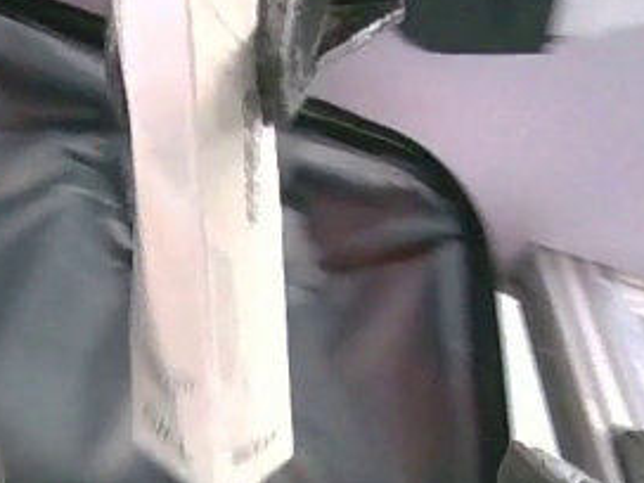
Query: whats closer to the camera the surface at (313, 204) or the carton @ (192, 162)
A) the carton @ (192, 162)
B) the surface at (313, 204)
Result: A
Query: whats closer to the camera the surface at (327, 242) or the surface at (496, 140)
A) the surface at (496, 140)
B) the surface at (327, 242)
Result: B
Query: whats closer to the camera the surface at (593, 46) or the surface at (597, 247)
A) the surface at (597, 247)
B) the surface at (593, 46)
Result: B
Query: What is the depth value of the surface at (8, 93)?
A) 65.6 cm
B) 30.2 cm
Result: A
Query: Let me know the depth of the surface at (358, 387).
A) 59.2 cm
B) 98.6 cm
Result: A
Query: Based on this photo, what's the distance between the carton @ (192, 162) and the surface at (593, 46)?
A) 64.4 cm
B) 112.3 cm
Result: A
